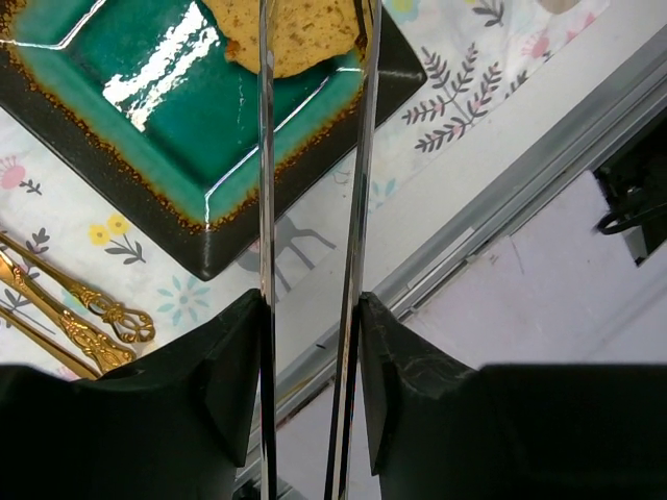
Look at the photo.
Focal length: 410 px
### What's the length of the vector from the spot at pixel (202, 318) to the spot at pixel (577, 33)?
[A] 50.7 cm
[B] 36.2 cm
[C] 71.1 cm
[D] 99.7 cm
[B] 36.2 cm

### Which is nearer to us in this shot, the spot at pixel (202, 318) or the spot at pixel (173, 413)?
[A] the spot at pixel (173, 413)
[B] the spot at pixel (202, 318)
[A] the spot at pixel (173, 413)

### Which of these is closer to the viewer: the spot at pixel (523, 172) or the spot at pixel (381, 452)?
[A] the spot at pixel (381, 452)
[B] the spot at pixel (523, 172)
[A] the spot at pixel (381, 452)

